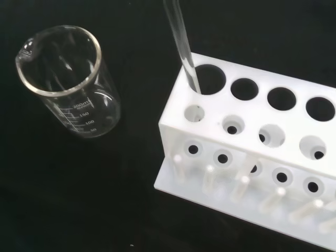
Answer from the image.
Q: Less than 8 in between the lens and pixel column 52, row 37? Reply YES or NO.
A: NO
Q: Order pixel column 151, row 84 and pixel column 92, row 235 by distance to the camera: which is closest? Reply in plain English.
A: The closer one is pixel column 92, row 235.
Q: How much distance separates the camera from pixel column 125, row 218? Reply in plain English.
A: It's about 11.8 in away.
